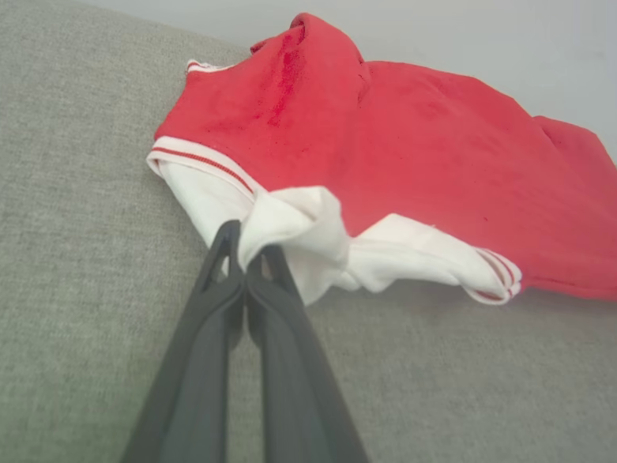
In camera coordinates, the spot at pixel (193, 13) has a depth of 404 mm.
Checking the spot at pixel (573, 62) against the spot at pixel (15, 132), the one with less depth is the spot at pixel (15, 132).
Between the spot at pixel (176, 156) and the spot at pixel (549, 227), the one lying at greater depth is the spot at pixel (549, 227).
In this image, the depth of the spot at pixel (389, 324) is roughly 182 mm.
